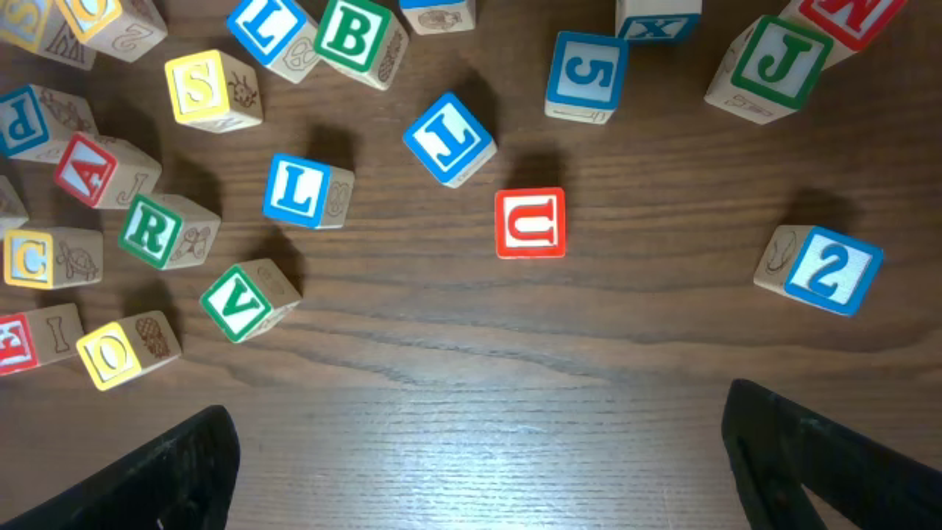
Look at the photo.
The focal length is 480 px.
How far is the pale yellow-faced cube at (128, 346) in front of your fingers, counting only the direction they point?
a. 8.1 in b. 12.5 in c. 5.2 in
c
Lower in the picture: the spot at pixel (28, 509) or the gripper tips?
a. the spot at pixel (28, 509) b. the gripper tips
a
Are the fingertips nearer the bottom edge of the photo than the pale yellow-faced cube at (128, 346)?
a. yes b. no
a
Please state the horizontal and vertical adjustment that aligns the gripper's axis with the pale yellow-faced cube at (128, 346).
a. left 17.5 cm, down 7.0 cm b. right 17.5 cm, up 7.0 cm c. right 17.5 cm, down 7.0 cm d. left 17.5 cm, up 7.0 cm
a
